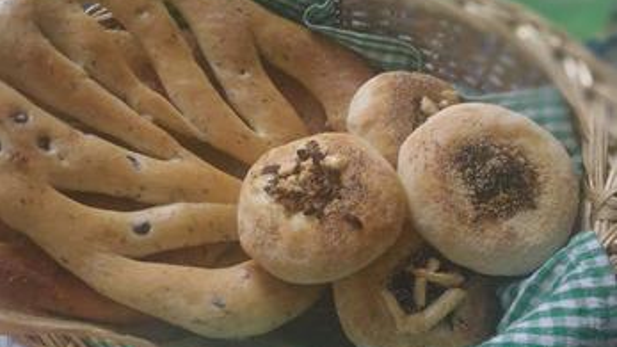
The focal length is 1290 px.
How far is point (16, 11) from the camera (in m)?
0.743
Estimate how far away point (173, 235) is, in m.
0.709
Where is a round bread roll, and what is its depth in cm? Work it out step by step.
Position in the image: (489, 189)
Endpoints: (413, 132), (562, 244)
Size in pixels = sqrt((562 - 413)^2 + (244 - 132)^2) = 186 px
Real size: about 9.8 cm
Depth = focal length * real size / size in pixels = 1290 * 9.8 / 186 = 68.0 cm
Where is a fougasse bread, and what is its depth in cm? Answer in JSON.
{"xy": [143, 132], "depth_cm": 74.0}
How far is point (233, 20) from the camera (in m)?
0.787
